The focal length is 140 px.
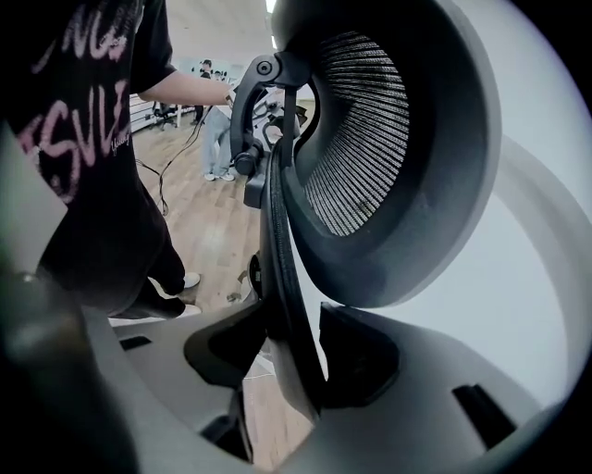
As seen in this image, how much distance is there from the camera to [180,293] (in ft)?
2.538

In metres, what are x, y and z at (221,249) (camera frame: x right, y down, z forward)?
(-0.640, 0.127, 1.101)

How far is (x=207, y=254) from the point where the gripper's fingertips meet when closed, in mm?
1178

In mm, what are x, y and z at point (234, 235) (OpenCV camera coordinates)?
(-577, 10, 1231)

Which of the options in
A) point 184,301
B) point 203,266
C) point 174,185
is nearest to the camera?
point 184,301

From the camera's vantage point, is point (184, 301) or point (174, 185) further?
point (174, 185)

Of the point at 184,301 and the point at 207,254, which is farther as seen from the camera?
the point at 207,254

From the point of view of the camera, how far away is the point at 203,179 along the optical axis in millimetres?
1535

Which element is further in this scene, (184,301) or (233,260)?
(233,260)

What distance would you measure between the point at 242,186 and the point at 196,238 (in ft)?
3.057

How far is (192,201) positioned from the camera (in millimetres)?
1274

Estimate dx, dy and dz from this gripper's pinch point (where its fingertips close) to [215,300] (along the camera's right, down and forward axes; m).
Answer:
(-0.568, 0.416, 0.754)

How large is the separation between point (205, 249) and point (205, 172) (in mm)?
1108

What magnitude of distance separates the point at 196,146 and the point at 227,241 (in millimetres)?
2189

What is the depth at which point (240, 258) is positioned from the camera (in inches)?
44.17

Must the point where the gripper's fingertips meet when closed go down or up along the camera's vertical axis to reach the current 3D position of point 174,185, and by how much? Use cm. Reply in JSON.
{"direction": "up", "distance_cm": 63.4}

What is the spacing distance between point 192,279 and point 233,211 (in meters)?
0.789

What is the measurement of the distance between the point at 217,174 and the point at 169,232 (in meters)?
0.967

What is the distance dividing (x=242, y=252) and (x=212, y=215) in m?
0.523

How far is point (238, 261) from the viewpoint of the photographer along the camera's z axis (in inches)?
43.22

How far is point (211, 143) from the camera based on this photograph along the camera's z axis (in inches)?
51.47

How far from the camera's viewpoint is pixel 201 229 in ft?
3.720

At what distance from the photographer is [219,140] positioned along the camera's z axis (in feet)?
4.385

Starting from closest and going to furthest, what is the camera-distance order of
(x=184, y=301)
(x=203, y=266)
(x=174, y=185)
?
(x=184, y=301) < (x=203, y=266) < (x=174, y=185)

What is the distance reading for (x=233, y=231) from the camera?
4.095ft

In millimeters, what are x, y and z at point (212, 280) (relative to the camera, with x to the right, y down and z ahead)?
(-632, 347, 925)
